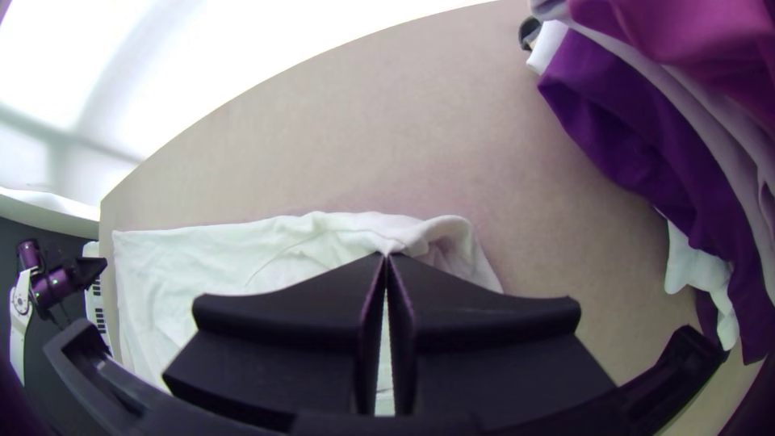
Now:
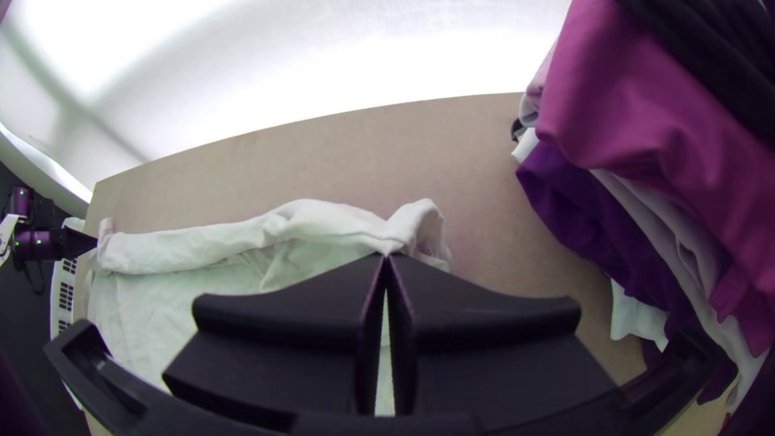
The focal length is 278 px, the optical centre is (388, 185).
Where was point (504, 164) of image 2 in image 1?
[517, 80]
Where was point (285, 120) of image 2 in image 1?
[256, 81]
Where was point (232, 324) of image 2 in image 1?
on the gripper
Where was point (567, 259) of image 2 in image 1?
[611, 194]
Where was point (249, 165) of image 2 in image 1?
[227, 140]
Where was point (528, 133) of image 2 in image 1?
[545, 33]
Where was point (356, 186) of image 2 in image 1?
[341, 135]
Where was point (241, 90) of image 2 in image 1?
[209, 63]
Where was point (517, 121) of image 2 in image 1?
[528, 20]
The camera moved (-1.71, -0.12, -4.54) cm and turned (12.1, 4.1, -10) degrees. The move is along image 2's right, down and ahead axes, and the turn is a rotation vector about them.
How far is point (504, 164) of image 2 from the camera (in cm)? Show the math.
Match in image 1: (517, 80)
Lens distortion: too large to triangulate
Depth ≈ 22.8 cm
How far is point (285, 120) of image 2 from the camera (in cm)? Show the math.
Match in image 1: (256, 81)
Lens distortion: too large to triangulate
Depth ≈ 30.7 cm
